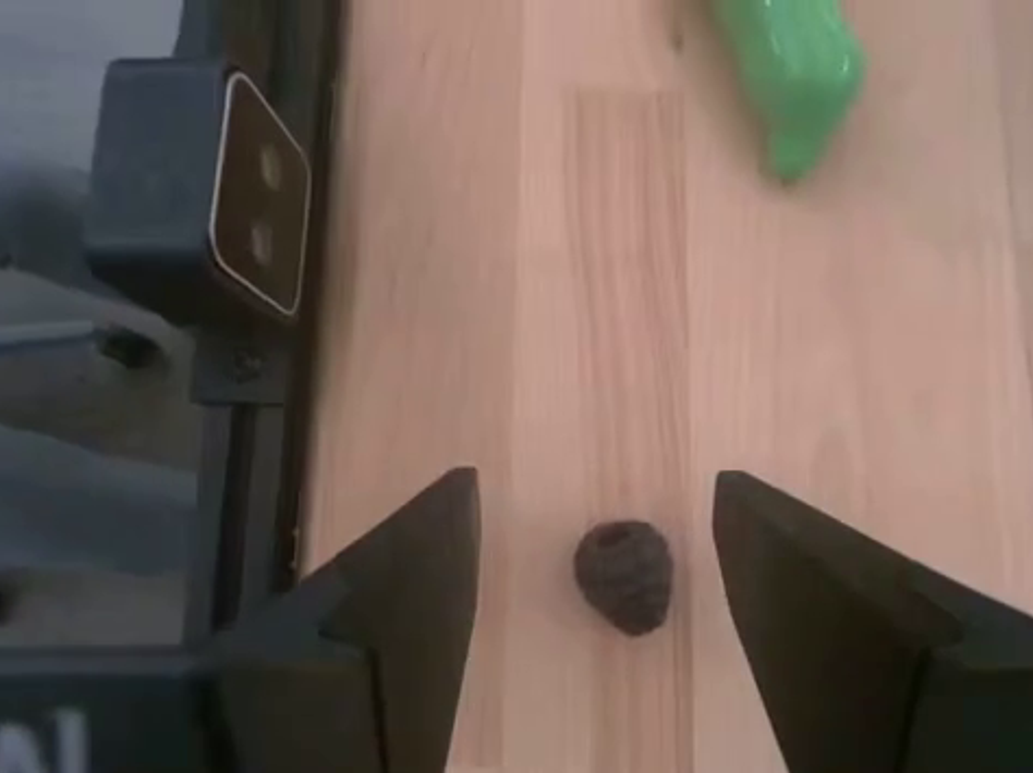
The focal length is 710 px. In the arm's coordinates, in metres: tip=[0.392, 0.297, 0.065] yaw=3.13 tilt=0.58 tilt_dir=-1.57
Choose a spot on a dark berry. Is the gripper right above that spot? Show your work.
Dark berry: at (626, 575)
Spot straight below the gripper: (587, 520)
Offset right in the image ≈ 0.007 m
Offset up in the image ≈ -0.013 m
Image right, in the arm's axes = (cos(yaw), sin(yaw)) = (cos(3.13), sin(3.13)) = (-1.000, 0.012)
Image up, in the arm's axes = (-sin(yaw), cos(yaw)) = (-0.012, -1.000)
Move = offset right × image right + offset up × image up = 0.007 × (-1.000, 0.012) + (-0.013) × (-0.012, -1.000) = (-0.007, 0.013) m
New position = tip + move = (0.392, 0.297) + (-0.007, 0.013) = (0.385, 0.310) m
Length of the move = √((-0.007)² + 0.013²) = 0.015 m
Lined up (within 0.02 m)? 0.015 < 0.02, so yes
